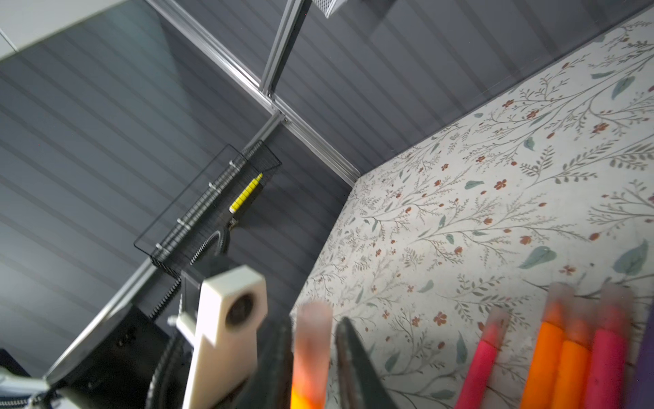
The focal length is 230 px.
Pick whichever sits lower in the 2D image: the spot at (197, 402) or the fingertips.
the spot at (197, 402)

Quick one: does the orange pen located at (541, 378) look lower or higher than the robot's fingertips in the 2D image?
lower

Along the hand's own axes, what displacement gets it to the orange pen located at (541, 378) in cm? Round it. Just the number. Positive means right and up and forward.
[18, -11, 4]

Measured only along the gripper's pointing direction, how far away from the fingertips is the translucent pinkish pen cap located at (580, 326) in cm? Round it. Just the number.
5

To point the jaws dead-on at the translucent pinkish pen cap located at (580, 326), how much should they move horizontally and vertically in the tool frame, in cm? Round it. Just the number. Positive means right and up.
[21, -7]

